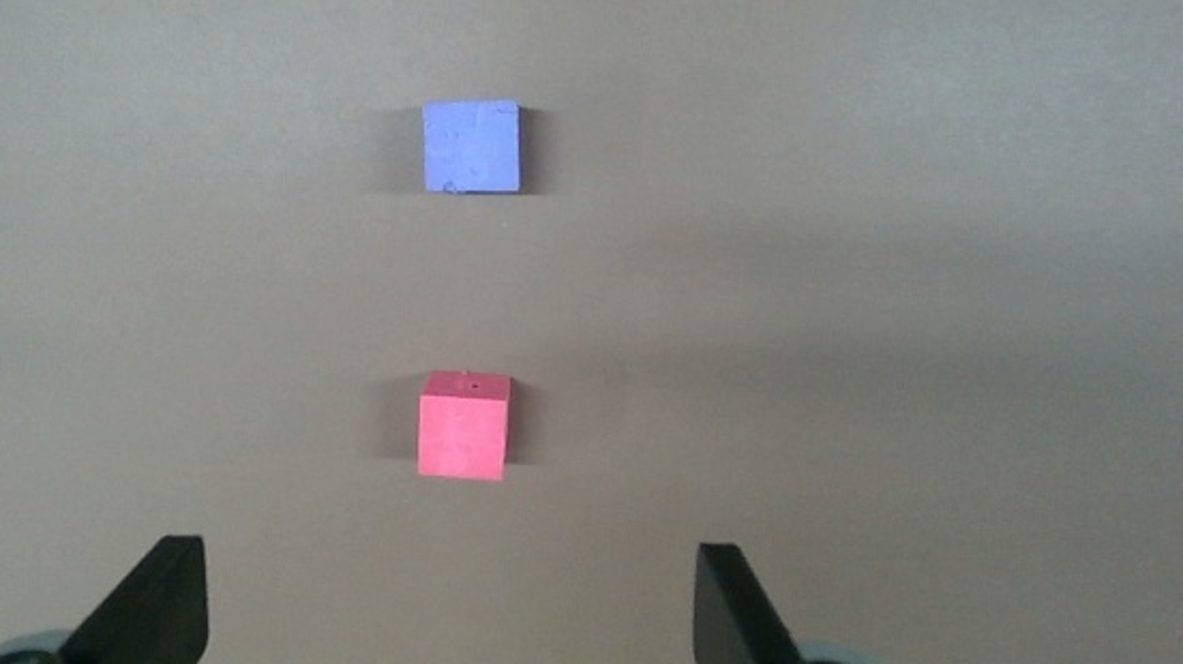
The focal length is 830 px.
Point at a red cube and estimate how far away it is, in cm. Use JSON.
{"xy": [461, 427], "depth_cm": 57.8}
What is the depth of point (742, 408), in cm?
62.5
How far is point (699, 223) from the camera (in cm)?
60.4
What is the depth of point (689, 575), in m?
0.649
